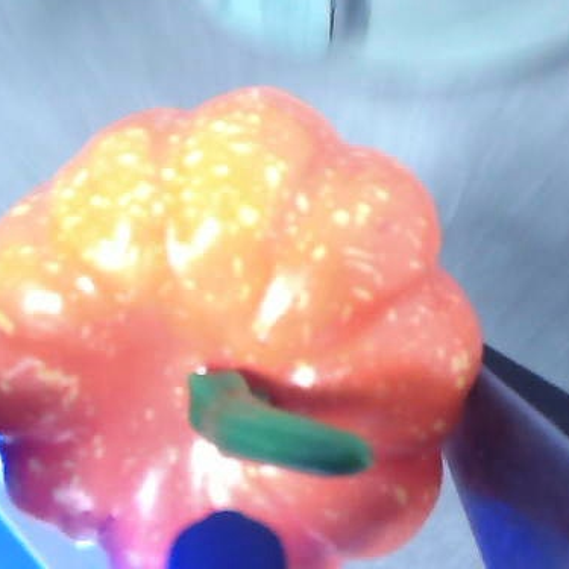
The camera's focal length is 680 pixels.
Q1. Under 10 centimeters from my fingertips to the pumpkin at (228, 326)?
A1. Yep.

